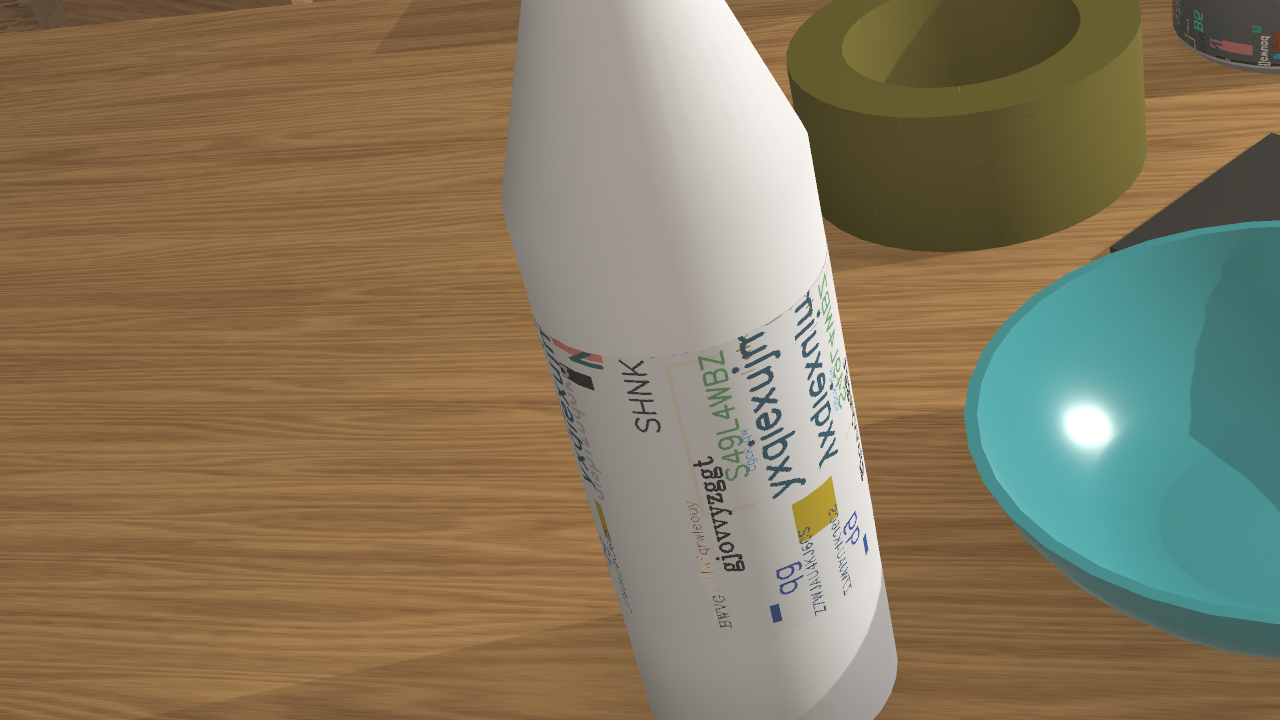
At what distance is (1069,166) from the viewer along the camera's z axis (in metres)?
0.51

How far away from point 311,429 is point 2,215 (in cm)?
25.2

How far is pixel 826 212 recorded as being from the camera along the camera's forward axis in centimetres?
55.4

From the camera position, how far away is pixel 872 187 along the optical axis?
1.723 ft

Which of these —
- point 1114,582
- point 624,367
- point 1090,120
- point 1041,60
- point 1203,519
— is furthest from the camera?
point 1041,60

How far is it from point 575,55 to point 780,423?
3.26 inches

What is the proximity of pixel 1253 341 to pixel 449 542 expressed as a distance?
0.22 meters

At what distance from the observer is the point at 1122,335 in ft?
1.42

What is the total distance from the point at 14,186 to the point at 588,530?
38.4 cm

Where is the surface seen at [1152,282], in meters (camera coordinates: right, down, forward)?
(0.132, -0.020, 0.433)

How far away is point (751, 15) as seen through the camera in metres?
0.70

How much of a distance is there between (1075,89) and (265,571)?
0.899 feet

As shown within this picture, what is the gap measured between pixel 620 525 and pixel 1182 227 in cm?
24.3

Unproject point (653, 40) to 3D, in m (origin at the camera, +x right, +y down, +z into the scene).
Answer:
(0.002, -0.055, 0.287)

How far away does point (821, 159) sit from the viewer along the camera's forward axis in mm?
540

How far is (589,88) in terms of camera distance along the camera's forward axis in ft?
0.95

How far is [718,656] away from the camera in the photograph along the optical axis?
1.165ft

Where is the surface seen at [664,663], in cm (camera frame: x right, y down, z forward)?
(0.5, 6.6, 36.6)

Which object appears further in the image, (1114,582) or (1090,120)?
(1090,120)

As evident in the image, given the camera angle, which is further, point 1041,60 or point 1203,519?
point 1041,60

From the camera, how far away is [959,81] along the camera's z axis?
1.944 feet

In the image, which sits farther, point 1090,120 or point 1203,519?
point 1090,120

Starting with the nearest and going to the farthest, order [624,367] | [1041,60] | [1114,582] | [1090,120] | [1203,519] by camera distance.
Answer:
[624,367], [1114,582], [1203,519], [1090,120], [1041,60]
